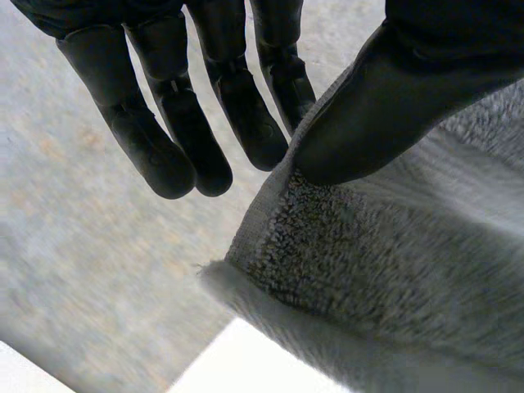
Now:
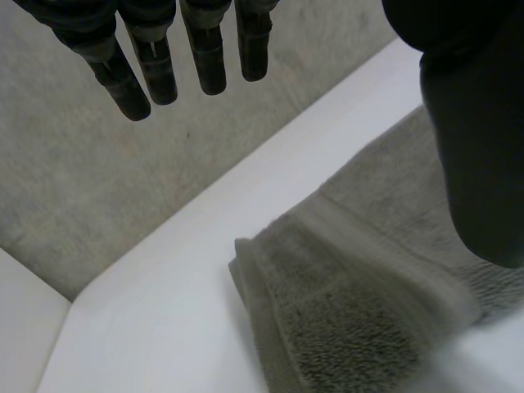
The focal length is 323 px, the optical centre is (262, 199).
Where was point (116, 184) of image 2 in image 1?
[171, 304]
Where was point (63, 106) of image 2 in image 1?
[120, 240]
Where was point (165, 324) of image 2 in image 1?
out of view
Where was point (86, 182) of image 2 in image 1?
[143, 307]
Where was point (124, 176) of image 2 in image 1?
[178, 295]
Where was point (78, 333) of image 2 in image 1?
out of view
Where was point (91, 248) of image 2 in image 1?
[151, 371]
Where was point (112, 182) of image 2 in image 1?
[167, 304]
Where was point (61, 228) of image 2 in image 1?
[123, 355]
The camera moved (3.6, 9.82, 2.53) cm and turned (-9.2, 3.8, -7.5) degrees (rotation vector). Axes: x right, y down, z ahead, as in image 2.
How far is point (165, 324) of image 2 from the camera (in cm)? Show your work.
In image 1: out of view, so can't triangulate
Estimated depth ≈ 37.3 cm
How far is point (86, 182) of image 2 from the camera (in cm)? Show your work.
In image 1: (143, 307)
Lens distortion: small
Corrected for the turn = (143, 307) rotated by (9.2, -3.8, 7.5) degrees = (113, 237)
Disparity in y = 237 − 182 = 55 px
Pixels from centre = 237 − 199 = 38 px
Depth = (focal length × move down − pixels from centre × move ahead) / disparity = (323 × 9.82 − 38 × 2.53) / 55 = (3171.86 − 96.14) / 55 = 3075.72 / 55 = 55.9 cm
